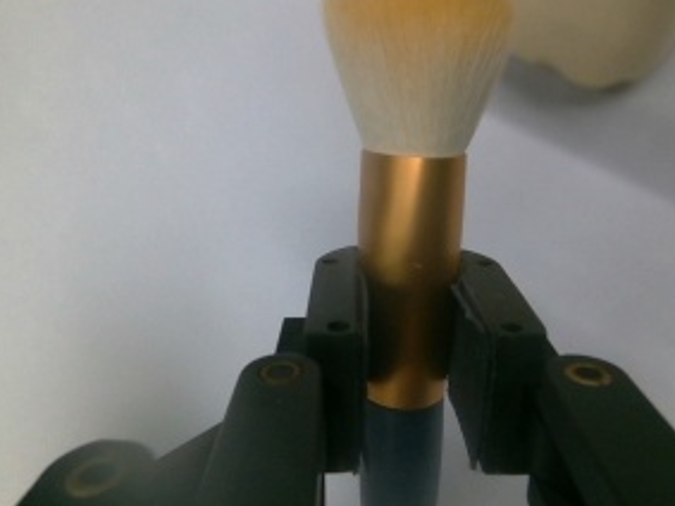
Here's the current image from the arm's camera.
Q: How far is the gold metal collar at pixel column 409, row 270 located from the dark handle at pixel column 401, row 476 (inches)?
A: About 1.4 inches apart.
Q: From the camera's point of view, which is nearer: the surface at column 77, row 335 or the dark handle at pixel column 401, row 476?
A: Pretty sure it's the dark handle at pixel column 401, row 476.
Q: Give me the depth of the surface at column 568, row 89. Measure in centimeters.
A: Around 18.4 centimeters.
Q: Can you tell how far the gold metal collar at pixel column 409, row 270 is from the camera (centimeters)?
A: I'd say 7.5 centimeters.
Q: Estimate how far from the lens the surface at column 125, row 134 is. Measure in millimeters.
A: 231 millimeters.
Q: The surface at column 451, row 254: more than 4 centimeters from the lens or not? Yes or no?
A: Yes.
